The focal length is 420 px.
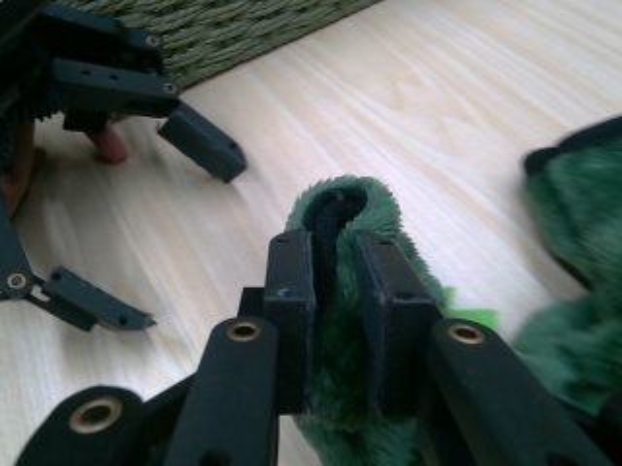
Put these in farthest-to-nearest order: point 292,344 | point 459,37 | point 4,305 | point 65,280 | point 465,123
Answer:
point 459,37
point 465,123
point 4,305
point 65,280
point 292,344

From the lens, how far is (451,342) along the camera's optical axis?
0.07 meters

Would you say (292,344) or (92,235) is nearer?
(292,344)

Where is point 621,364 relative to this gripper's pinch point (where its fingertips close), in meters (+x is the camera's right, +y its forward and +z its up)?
(0.080, 0.005, -0.029)

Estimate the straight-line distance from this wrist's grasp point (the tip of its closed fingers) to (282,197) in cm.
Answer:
9.5

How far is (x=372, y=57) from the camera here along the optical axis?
0.26 meters

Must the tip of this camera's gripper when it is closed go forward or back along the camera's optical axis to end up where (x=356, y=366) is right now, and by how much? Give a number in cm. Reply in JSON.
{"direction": "back", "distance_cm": 2.5}

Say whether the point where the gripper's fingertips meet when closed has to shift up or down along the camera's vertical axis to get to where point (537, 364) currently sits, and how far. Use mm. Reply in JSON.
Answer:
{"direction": "down", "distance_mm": 29}

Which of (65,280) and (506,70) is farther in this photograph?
(506,70)

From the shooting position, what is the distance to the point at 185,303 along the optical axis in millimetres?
177

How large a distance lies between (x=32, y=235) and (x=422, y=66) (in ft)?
0.75

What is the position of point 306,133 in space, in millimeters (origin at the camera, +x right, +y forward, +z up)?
(-3, 225, 53)

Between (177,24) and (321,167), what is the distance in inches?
4.32

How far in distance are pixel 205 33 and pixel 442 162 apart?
0.15m

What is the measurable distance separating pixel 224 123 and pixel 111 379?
143mm

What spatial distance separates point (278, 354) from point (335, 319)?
2.8 centimetres

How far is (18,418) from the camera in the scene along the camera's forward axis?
15.6 centimetres

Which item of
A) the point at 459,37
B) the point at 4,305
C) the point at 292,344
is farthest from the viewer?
the point at 459,37

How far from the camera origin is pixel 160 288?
18.2 centimetres

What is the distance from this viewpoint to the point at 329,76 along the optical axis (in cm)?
24.8

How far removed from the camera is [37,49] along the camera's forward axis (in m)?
0.15

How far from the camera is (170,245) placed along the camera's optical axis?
0.636 ft

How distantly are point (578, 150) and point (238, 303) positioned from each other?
5.67 inches

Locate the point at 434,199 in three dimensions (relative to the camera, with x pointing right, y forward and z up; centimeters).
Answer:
(5.6, 19.6, 1.5)

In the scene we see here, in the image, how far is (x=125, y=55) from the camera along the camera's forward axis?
0.18 meters

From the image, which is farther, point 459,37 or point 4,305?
point 459,37

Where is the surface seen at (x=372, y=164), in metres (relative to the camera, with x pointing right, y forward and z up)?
(0.030, 0.210, 0.034)
